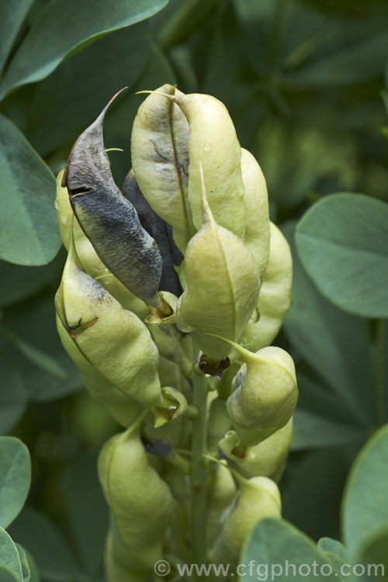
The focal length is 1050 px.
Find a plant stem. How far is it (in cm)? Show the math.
Position in the image: (199, 469)
Edges: (198, 562), (199, 373)
Span in pixels = √((199 − 198)² + (562 − 373)²) = 189 px
Real span ≈ 4.0 cm
Distance = focal length × real span / span in pixels = 1050 × 4.0 / 189 = 22.2 cm
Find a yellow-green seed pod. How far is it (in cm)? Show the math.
Position in the image: (216, 286)
Edges: (202, 182), (215, 359)
Span in pixels = √((215 − 202)² + (359 − 182)²) = 177 px
Real span ≈ 3.1 cm
Distance = focal length × real span / span in pixels = 1050 × 3.1 / 177 = 18.4 cm
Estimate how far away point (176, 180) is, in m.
0.20
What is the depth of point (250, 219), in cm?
20.5
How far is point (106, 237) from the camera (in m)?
0.19
